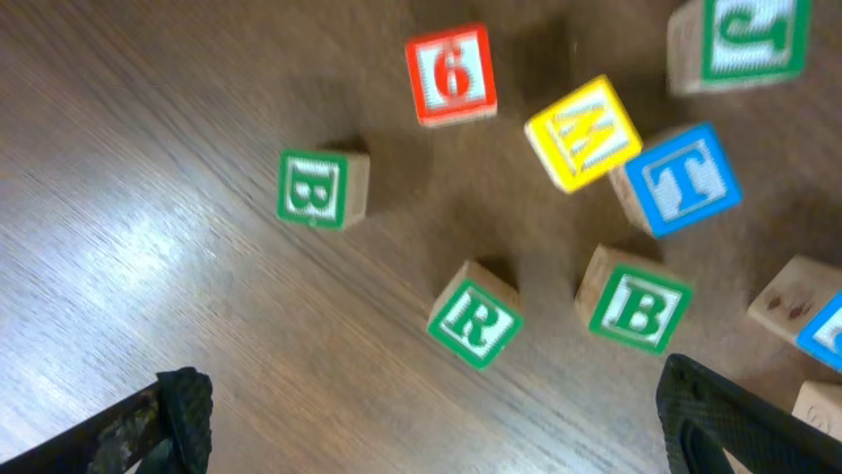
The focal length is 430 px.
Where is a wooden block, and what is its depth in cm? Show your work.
Pixel: (322, 177)
Endpoints: (321, 226), (325, 151)
Apparent size = sqrt((325 - 321)^2 + (226 - 151)^2) = 75 px
True size ≈ 3.1 cm
Distance = focal length * true size / apparent size = 430 * 3.1 / 75 = 17.8 cm
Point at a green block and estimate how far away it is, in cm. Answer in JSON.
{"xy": [755, 28], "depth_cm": 13.7}
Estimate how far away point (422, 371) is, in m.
0.218
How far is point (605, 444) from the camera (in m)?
0.208
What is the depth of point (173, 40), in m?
0.206
